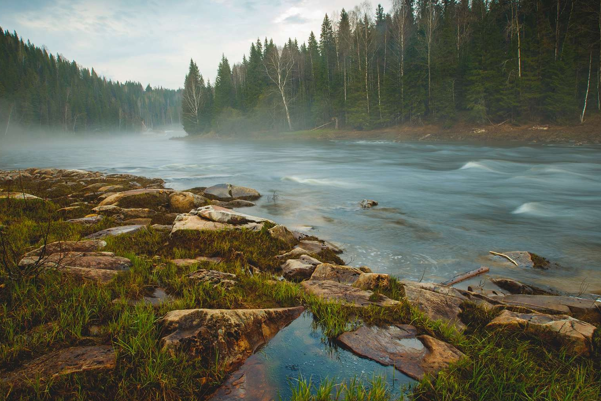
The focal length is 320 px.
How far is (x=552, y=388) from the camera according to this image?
226 cm

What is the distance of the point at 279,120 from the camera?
180ft

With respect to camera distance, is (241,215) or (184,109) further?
(184,109)

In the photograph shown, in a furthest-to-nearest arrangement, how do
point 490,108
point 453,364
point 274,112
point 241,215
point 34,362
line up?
point 274,112
point 490,108
point 241,215
point 453,364
point 34,362

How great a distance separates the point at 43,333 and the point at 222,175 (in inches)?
623

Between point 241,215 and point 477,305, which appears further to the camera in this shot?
point 241,215

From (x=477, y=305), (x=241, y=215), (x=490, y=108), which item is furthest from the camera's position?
(x=490, y=108)

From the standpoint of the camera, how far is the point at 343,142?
3994 cm

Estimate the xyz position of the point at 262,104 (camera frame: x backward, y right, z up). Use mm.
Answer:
(-54533, -6763, 16752)

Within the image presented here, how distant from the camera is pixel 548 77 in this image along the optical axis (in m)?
32.2

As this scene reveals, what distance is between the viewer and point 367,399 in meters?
2.11

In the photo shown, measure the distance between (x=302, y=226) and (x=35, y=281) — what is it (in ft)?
18.6

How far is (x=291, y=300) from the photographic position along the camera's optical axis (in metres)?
3.39

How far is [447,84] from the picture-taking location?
37163 millimetres

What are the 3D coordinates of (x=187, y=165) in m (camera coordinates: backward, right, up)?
(-23.37, -8.52, 2.67)

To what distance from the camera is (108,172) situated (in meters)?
19.6

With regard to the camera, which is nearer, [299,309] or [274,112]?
[299,309]

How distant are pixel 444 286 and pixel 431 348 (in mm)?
1872

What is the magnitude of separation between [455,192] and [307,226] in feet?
25.7

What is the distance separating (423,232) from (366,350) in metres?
5.78

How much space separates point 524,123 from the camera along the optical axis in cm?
3240

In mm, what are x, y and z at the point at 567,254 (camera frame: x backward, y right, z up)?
(-6676, 5429, -1086)

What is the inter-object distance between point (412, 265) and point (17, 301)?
220 inches
